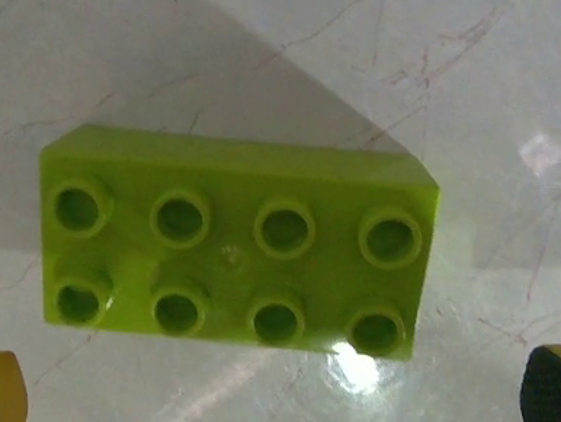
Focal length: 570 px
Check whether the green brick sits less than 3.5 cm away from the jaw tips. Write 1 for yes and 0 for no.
1
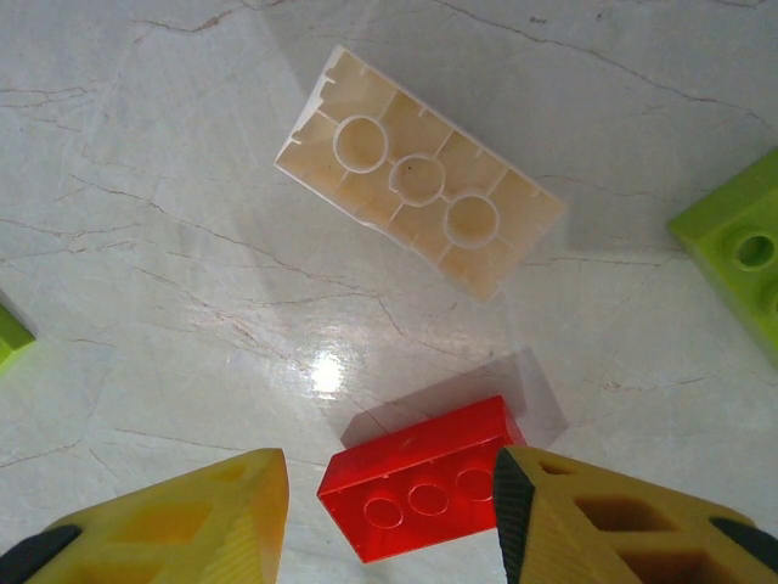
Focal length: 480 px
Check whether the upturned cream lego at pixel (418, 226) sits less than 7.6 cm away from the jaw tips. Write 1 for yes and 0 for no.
1
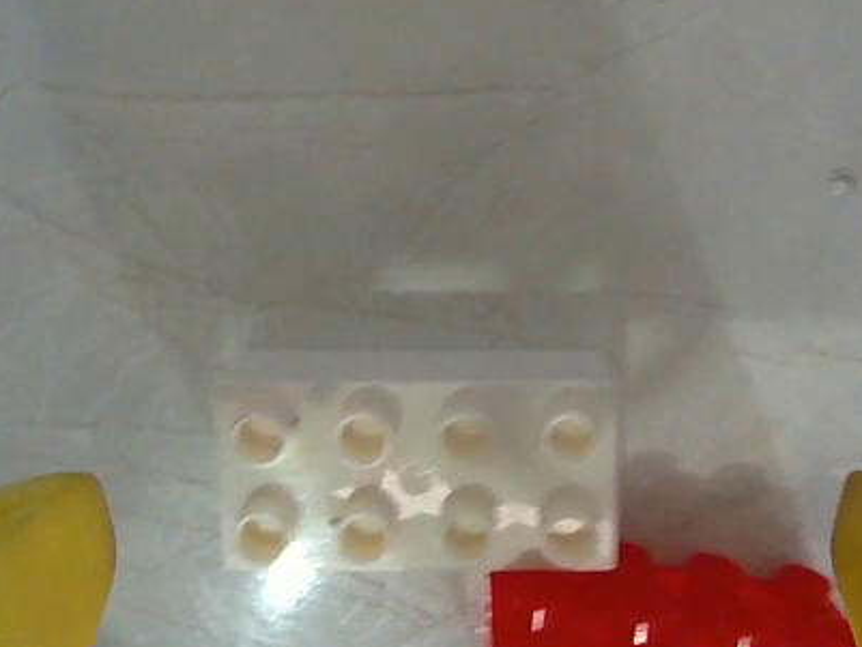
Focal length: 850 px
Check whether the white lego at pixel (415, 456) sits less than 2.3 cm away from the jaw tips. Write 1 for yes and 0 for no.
0
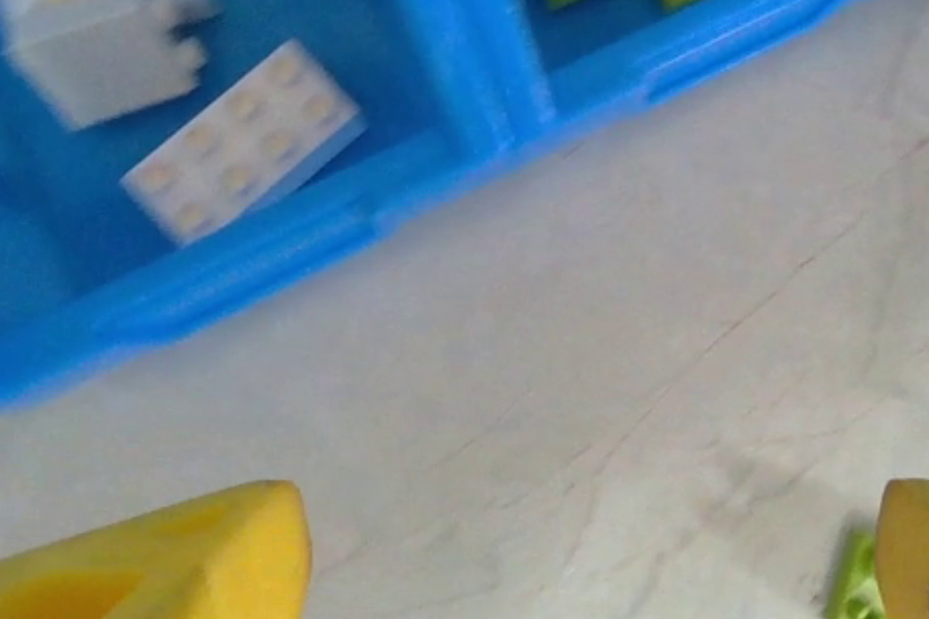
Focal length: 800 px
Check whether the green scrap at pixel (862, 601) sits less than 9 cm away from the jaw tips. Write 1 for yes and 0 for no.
0
